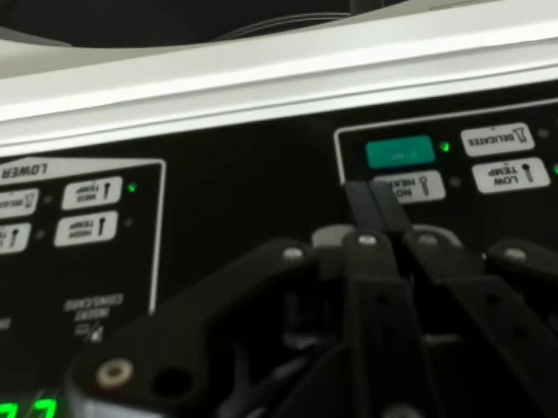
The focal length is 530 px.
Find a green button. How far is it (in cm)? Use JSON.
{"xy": [399, 151], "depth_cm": 20.0}
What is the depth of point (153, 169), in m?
0.211
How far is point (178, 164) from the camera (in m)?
0.211
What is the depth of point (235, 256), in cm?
18.5
